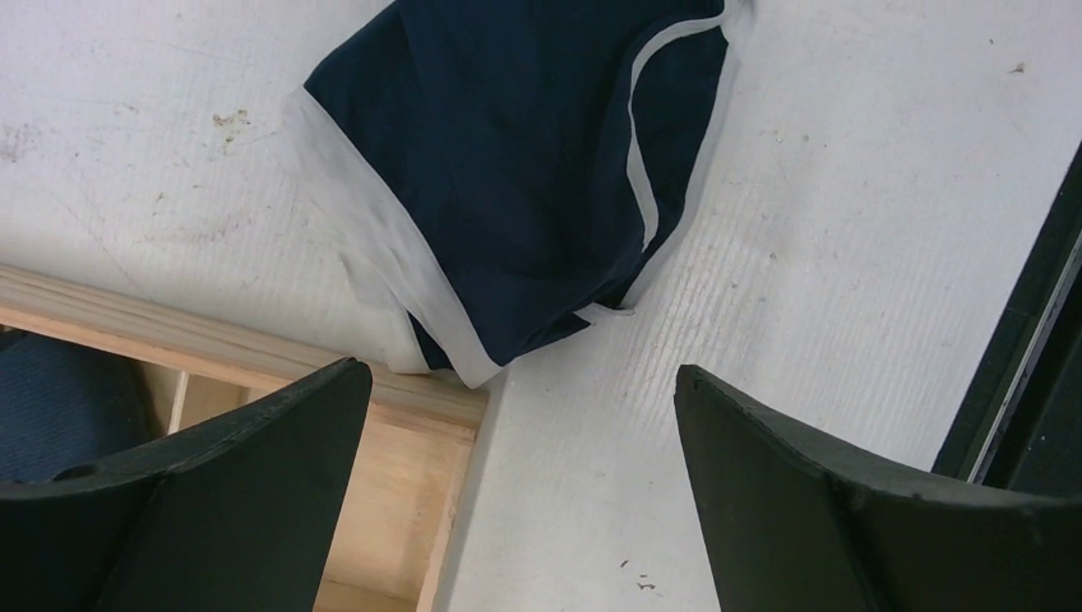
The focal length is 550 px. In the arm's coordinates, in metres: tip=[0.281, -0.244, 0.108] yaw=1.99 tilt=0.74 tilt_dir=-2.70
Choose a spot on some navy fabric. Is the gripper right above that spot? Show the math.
Navy fabric: at (471, 92)
Going straight down, the gripper lands at: (529, 328)
Offset right in the image ≈ -0.024 m
Offset up in the image ≈ 0.094 m
Image right, in the arm's axes = (cos(yaw), sin(yaw)) = (cos(1.99), sin(1.99)) = (-0.407, 0.913)
Image up, in the arm's axes = (-sin(yaw), cos(yaw)) = (-0.913, -0.407)
Move = offset right * image right + offset up * image up = -0.024 * (-0.407, 0.913) + 0.094 * (-0.913, -0.407) = (-0.076, -0.060) m
Target = tip + move = (0.281, -0.244) + (-0.076, -0.060) = (0.205, -0.304) m
Distance to move = sqrt((-0.076)^2 + (-0.060)^2) = 0.097 m
Lined up (within 0.02 m)? 0.097 >= 0.02, so no
